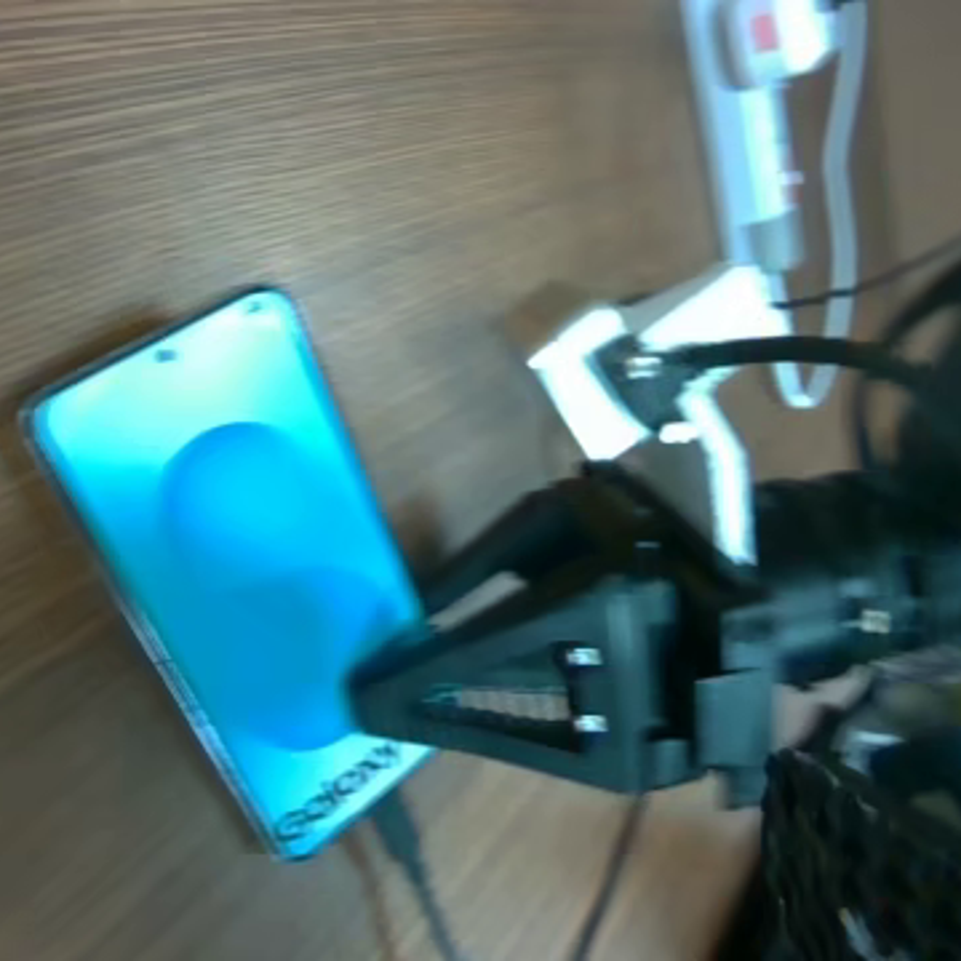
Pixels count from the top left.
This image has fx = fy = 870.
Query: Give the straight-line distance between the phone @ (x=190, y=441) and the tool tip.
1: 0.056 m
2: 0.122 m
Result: 2
